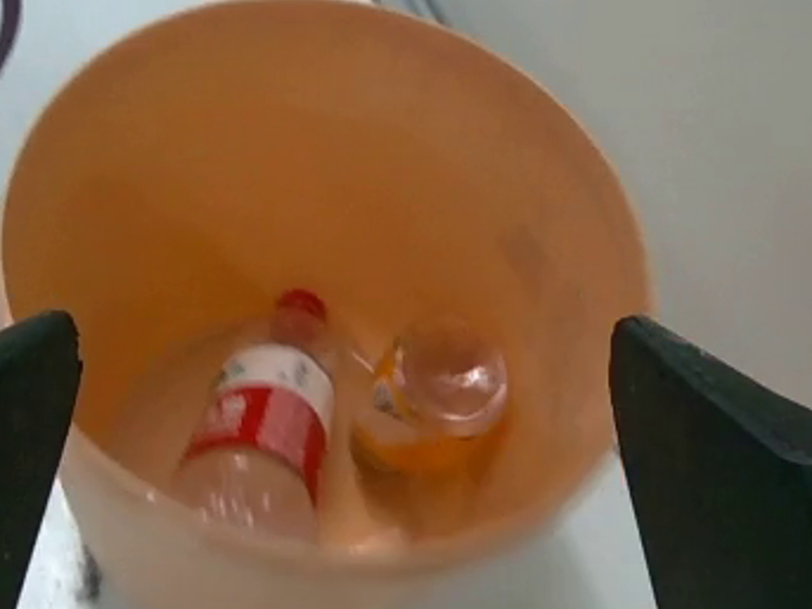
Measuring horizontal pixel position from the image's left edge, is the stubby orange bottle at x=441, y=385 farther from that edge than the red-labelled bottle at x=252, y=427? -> yes
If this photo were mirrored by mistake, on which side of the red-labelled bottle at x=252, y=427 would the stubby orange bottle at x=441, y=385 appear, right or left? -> left
